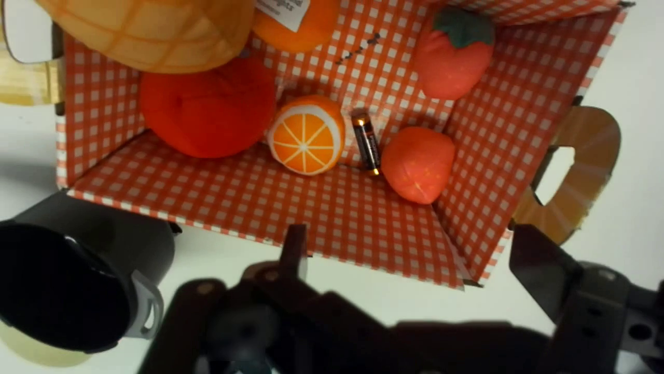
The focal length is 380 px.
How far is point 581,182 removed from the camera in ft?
0.623

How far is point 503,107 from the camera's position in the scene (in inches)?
9.64

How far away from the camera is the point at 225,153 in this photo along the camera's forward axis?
0.813ft

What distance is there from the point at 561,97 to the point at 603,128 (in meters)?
0.032

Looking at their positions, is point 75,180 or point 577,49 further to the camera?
point 75,180

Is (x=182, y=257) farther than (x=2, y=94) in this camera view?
Yes

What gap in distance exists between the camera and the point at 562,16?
8.11 inches

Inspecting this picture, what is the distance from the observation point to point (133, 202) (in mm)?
224

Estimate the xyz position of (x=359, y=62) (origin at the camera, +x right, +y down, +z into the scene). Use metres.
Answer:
(0.019, -0.091, 0.279)

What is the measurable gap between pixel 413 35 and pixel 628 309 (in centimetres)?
21.8

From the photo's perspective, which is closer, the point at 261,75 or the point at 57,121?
the point at 57,121

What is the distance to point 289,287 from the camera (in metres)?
0.108

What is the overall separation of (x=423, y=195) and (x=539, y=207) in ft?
0.249

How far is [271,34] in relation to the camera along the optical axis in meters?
0.233

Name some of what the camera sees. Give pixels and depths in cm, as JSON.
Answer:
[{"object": "battery", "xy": [365, 142], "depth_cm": 29.2}, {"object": "chequered box", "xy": [363, 223], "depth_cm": 26.6}, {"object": "orange leafy plush", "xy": [156, 31], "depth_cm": 15.0}, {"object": "orange-slice plush", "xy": [306, 135], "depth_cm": 26.0}, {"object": "round red plush", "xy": [207, 108], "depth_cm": 21.7}]

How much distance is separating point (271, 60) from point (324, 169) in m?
0.088

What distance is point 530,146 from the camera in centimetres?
22.3

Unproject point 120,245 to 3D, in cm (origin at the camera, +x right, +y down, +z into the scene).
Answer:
(-15.4, 4.2, 27.5)
